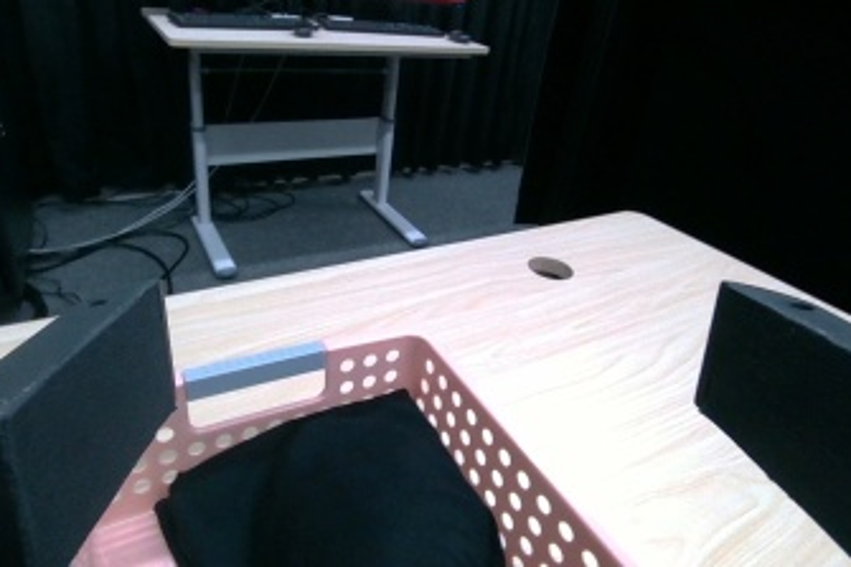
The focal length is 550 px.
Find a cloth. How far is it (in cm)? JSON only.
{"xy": [339, 497], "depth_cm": 26.8}
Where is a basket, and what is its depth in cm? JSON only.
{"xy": [458, 420], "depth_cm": 31.5}
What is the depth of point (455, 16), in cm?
232.4
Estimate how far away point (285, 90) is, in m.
2.18
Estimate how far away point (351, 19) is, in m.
2.09
